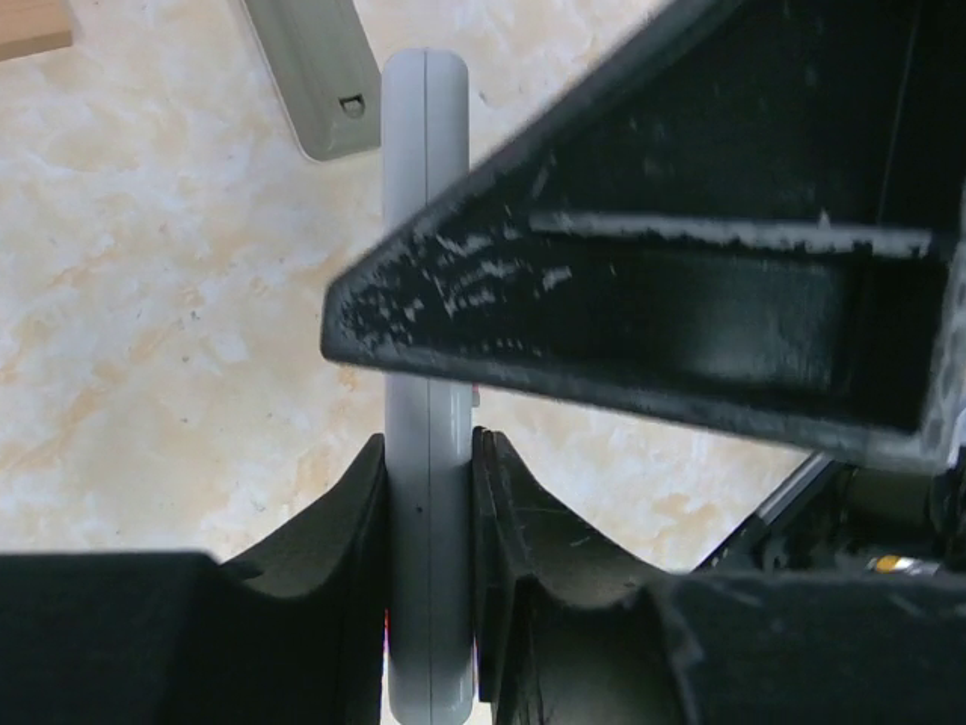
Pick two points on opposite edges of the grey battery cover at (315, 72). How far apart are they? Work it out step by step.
Real size ≈ 4.6 cm
Opposite edges: (278, 87), (370, 51)
Size in pixels = √((370 - 278)² + (87 - 51)²) = 99 px
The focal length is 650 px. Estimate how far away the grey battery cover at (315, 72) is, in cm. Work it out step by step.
Distance = focal length × real size / size in pixels = 650 × 4.6 / 99 = 30.2 cm
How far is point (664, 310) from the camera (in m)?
0.089
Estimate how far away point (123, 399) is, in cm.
26.8
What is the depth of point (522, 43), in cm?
36.9
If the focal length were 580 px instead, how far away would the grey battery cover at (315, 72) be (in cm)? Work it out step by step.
Distance = focal length × real size / size in pixels = 580 × 4.6 / 99 = 26.9 cm
